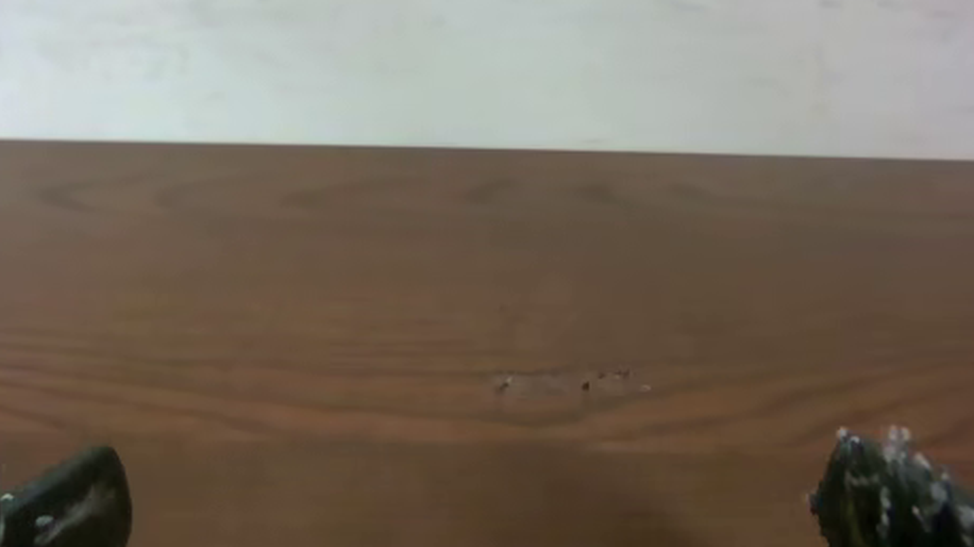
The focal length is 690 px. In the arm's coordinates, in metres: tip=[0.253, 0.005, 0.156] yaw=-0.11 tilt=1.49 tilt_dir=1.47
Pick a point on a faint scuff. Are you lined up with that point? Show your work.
Faint scuff: at (568, 386)
Where the gripper would land, going straight down: below the picture
Gap right in the picture ≈ 0.052 m
Gap up in the picture ≈ 0.215 m
Picture right, in the arm's axes = (cos(yaw), sin(yaw)) = (cos(-0.11), sin(-0.11)) = (0.994, -0.110)
Picture up, in the arm's axes = (-sin(yaw), cos(yaw)) = (0.110, 0.994)
Move = gap right × picture right + gap up × picture up = 0.052 × (0.994, -0.110) + 0.215 × (0.110, 0.994) = (0.075, 0.208) m
Goal = tip + move = (0.253, 0.005) + (0.075, 0.208) = (0.328, 0.213) m
Length of the move = √(0.075² + 0.208²) = 0.221 m
Lined up (within 0.02 m)? 0.221 ≥ 0.02, so no
